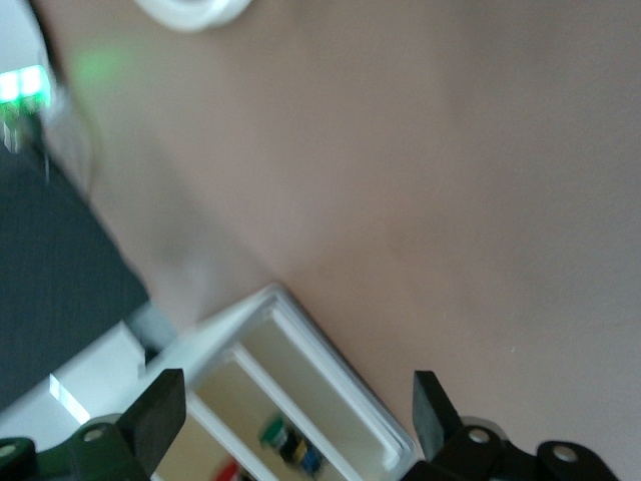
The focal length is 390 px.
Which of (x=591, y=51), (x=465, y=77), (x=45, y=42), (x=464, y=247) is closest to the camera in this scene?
(x=591, y=51)

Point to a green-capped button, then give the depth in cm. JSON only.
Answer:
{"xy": [284, 441], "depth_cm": 44.5}

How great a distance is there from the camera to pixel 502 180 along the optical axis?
0.240 meters

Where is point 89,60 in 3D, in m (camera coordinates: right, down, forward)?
(-0.261, -0.206, 0.429)

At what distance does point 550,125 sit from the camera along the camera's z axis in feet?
0.683

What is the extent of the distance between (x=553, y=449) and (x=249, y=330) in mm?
357

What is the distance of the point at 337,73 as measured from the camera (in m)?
0.264

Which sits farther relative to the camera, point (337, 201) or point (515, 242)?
point (337, 201)

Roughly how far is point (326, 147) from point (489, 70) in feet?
0.433

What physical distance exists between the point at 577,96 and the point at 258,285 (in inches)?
15.32

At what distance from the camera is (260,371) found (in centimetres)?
41.4

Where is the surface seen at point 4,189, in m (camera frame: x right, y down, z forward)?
(-0.566, -0.097, 0.683)

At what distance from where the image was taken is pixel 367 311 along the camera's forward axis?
396mm

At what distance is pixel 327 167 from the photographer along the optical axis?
319 mm

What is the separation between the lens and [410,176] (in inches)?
10.91

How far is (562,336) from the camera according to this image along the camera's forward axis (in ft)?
0.915

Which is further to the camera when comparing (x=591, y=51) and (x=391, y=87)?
(x=391, y=87)

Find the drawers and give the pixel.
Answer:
(299, 381)

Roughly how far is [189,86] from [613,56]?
1.051ft
